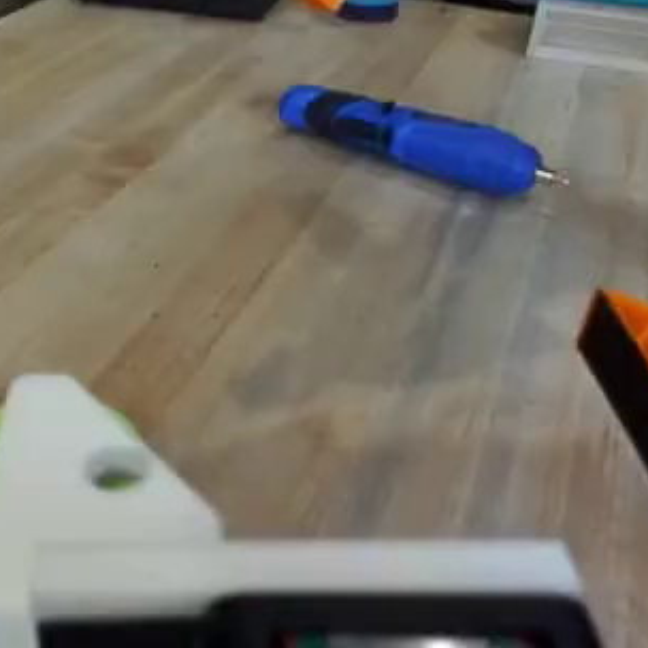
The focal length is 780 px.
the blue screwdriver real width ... 43 millimetres
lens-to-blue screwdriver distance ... 542 millimetres
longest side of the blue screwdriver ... 222 millimetres
